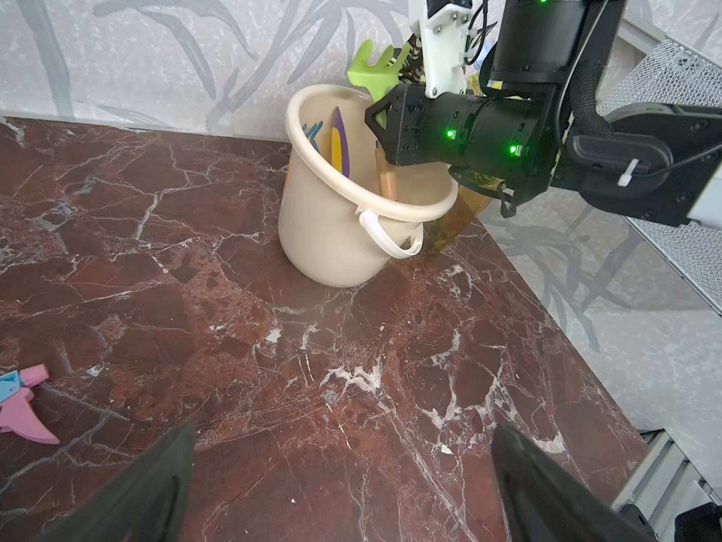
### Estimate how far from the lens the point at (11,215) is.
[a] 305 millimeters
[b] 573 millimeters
[a] 305 millimeters

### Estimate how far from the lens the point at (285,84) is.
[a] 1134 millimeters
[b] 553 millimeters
[b] 553 millimeters

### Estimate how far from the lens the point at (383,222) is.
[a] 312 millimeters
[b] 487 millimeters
[a] 312 millimeters

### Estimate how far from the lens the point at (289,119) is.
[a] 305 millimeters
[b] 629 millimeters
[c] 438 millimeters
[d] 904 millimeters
[a] 305 millimeters

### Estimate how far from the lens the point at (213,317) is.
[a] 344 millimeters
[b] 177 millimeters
[a] 344 millimeters

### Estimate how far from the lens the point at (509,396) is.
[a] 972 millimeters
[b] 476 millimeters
[b] 476 millimeters

